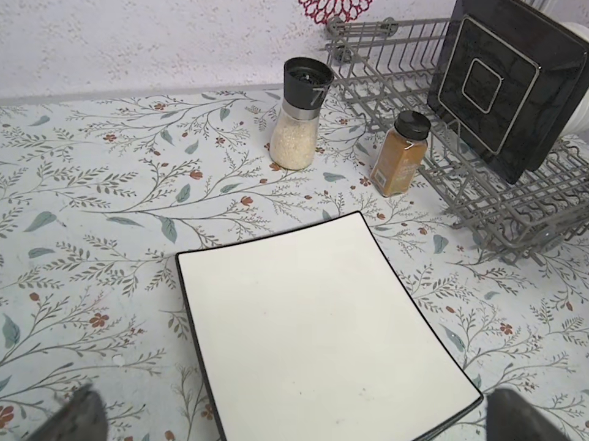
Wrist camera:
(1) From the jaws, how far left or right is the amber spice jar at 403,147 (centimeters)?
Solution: Measured sideways from the fingers, the position of the amber spice jar at 403,147 is 13cm right.
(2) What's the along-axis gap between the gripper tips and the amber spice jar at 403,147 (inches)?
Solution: The gripper's remaining advance to be level with the amber spice jar at 403,147 is 16in.
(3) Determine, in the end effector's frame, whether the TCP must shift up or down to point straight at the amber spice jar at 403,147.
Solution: In the gripper's frame, the vertical direction toward the amber spice jar at 403,147 is down.
